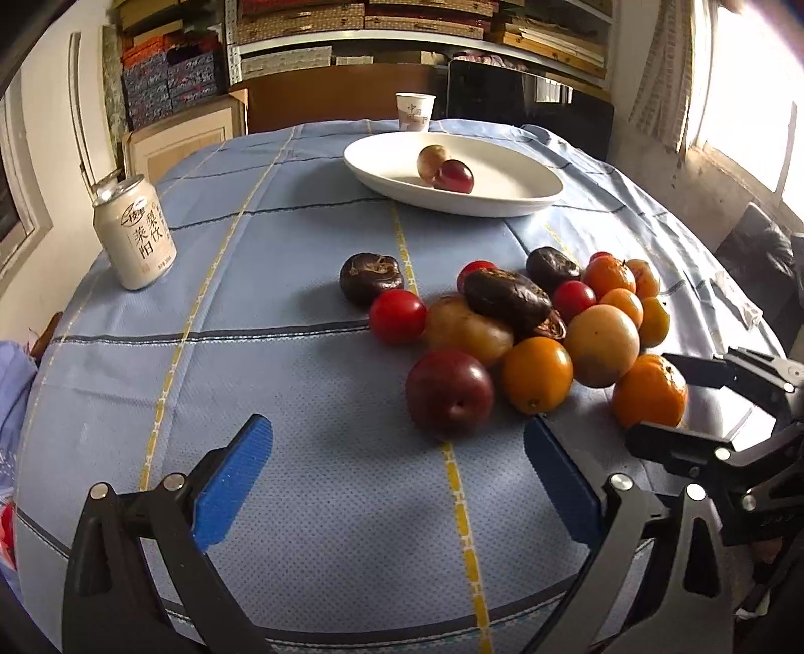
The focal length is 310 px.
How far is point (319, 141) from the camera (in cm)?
46.7
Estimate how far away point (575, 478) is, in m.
0.070
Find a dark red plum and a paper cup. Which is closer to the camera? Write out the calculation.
Dark red plum: pixel (448, 394), depth ≈ 12.2 cm
Paper cup: pixel (415, 112), depth ≈ 46.2 cm
Depths: 12.2 < 46.2
Answer: dark red plum
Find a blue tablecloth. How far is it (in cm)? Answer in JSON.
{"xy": [302, 393], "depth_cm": 15.3}
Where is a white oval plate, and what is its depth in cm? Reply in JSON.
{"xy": [508, 199], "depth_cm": 22.9}
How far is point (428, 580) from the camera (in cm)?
9.1
